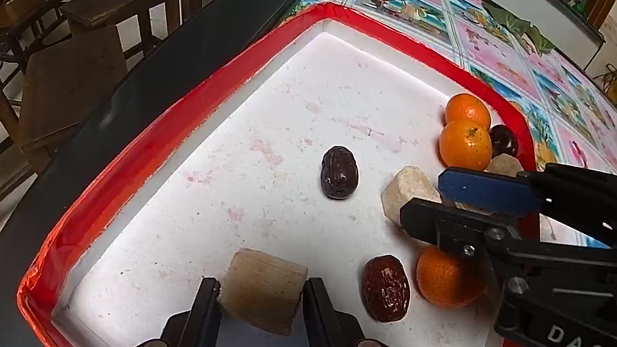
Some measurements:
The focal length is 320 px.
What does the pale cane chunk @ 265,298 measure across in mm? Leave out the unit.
27
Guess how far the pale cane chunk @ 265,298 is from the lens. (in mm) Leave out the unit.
107
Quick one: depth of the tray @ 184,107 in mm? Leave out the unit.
147
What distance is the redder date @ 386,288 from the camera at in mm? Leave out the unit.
124
